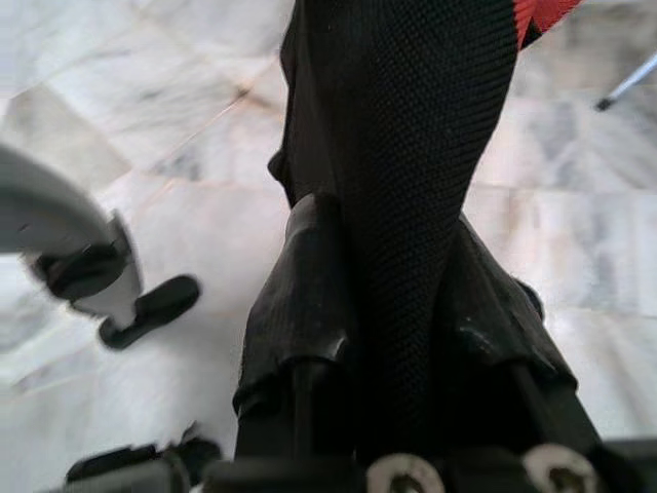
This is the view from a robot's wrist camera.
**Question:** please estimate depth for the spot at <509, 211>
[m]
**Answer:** 0.913 m

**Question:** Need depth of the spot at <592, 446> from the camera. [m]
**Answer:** 0.065 m

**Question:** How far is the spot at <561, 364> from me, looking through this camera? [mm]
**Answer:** 70 mm

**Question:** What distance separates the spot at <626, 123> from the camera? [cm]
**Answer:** 100.8 cm

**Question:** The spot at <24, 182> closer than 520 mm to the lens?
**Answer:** Yes

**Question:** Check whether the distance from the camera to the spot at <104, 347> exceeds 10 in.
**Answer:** Yes

